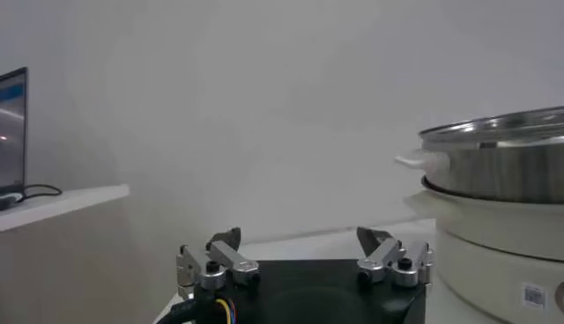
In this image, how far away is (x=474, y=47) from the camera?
62.1cm

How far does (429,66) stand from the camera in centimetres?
63.4

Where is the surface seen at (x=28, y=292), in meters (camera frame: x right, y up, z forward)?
(-0.710, -0.353, 0.808)

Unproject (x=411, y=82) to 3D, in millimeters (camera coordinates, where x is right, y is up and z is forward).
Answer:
(288, 187, 643)

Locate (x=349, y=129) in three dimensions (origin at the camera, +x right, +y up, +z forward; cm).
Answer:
(15.5, 8.5, 66.9)

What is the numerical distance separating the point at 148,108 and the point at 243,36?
0.28 metres

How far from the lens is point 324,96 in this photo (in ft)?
2.17

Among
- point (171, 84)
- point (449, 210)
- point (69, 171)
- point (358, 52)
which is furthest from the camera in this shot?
point (69, 171)

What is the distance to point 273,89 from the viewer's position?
67.0 cm

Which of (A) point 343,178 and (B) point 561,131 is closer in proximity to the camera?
(B) point 561,131

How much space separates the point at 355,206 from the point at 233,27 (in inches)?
19.65

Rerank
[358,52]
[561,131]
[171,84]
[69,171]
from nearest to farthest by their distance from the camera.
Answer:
[561,131] < [358,52] < [171,84] < [69,171]

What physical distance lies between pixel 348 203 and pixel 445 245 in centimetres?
32.1

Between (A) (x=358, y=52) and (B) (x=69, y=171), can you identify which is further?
(B) (x=69, y=171)

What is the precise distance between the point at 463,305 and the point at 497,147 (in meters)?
0.20

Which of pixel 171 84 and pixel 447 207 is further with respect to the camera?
pixel 171 84

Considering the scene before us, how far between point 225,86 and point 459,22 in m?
0.53

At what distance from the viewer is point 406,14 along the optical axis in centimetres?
62.2

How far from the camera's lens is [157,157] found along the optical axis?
2.350 ft

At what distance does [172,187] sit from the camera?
0.72 metres

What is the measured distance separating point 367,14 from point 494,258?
0.54m

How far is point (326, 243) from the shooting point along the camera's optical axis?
645 millimetres

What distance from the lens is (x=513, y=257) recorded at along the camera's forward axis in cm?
29.2
